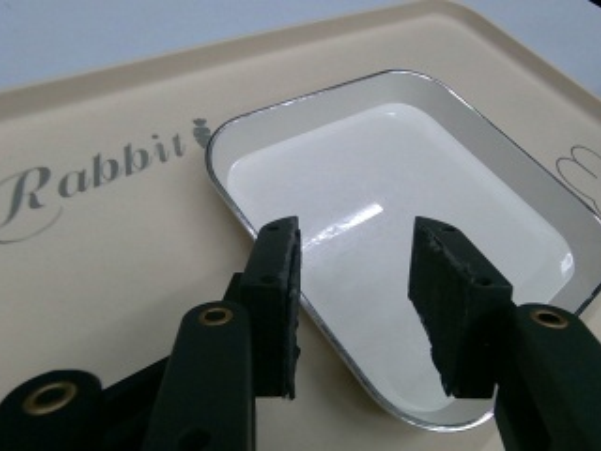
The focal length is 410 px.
Input: Less than 20 cm from the camera: is that where the spot at pixel 149,239 is? Reply YES or NO.
Output: YES
Input: How far does the spot at pixel 147,316 lie from the point of view of this shot (cm)?
Output: About 15.0 cm
Input: I want the one farther from the camera, the spot at pixel 307,85 or the dish located at 393,179.
Output: The spot at pixel 307,85
